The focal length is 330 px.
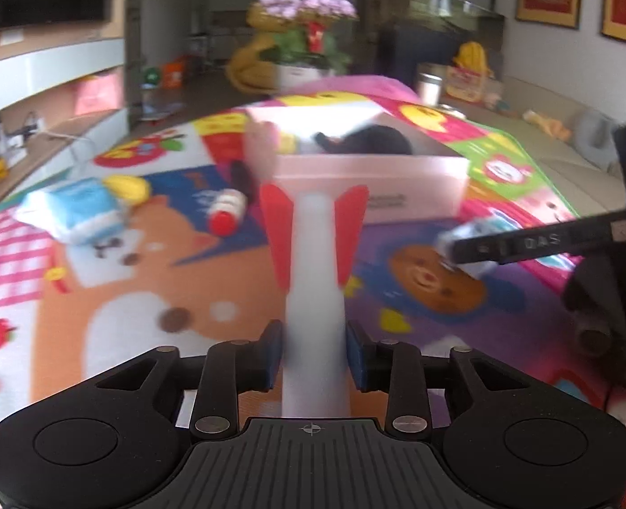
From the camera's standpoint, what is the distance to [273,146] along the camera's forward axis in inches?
10.63

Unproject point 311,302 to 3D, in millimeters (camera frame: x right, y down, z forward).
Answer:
(-1, 20, 138)

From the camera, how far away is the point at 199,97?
2.95 meters

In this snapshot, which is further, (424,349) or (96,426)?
(424,349)

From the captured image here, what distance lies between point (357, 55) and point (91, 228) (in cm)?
412.3

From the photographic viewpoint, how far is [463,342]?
201 mm

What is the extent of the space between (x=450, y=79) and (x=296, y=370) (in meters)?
2.23

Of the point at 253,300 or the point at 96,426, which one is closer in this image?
the point at 96,426

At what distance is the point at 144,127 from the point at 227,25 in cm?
350.7

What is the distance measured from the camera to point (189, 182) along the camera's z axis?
1.158 ft

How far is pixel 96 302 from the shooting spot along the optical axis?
7.78 inches

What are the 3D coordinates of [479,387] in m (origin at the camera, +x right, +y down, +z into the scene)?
(0.041, 0.033, 0.071)

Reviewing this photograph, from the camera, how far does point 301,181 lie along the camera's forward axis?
0.26 m

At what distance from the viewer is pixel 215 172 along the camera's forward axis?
380 mm

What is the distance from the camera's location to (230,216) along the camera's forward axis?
0.27 metres

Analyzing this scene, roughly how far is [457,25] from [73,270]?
2875 mm

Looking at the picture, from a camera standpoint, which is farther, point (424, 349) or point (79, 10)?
point (79, 10)
